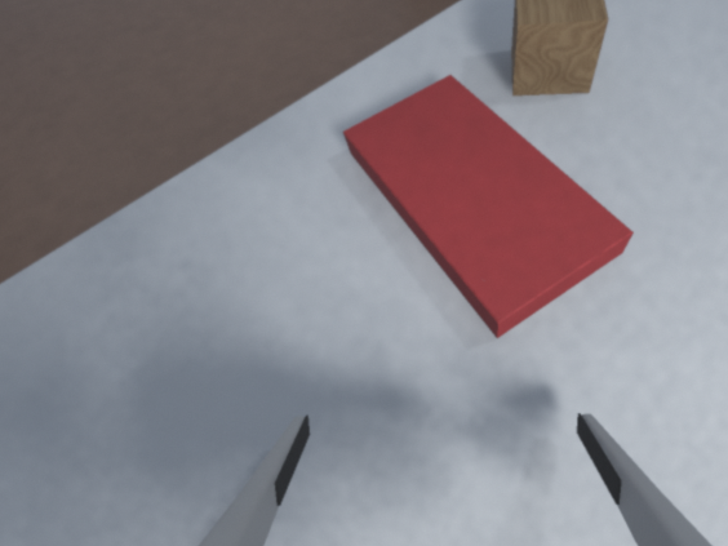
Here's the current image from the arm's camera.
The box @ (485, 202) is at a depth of 8.4 inches.
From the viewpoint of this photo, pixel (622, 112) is 9.6 inches away.
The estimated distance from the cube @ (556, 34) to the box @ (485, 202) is 4.4 inches.
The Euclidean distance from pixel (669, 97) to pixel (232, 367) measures 11.6 inches.
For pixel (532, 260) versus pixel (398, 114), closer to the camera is pixel (532, 260).
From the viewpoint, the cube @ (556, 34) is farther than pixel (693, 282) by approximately 1.7 inches.
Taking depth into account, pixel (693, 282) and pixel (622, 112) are 4.6 inches apart.
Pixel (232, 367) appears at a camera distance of 8.9 inches.
